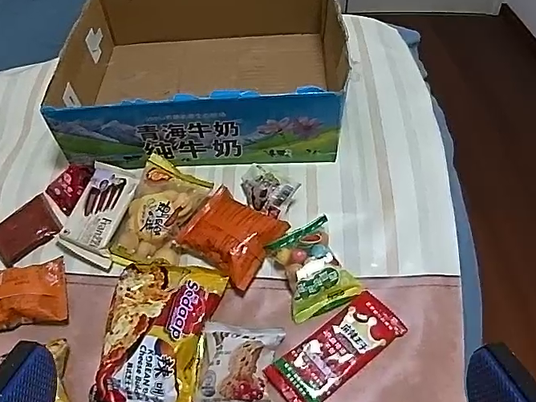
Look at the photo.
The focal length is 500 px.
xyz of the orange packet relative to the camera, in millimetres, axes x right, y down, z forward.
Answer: (-252, 101, 460)
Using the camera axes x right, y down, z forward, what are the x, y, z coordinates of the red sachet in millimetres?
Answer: (61, 142, 438)
